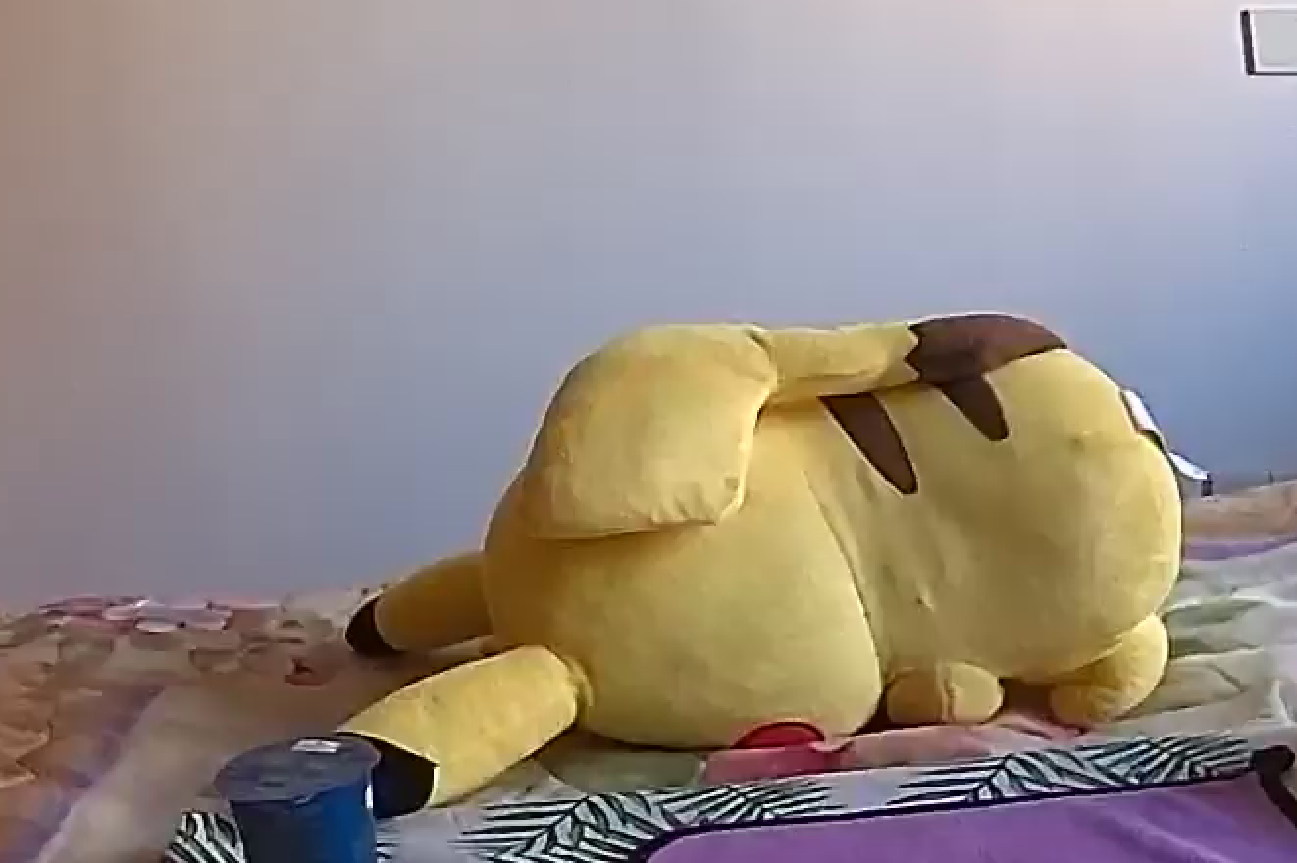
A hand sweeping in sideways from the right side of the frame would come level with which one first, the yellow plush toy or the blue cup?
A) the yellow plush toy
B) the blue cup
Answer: A
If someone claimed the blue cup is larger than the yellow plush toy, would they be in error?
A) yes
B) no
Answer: A
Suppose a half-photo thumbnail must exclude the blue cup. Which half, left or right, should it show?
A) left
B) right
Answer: B
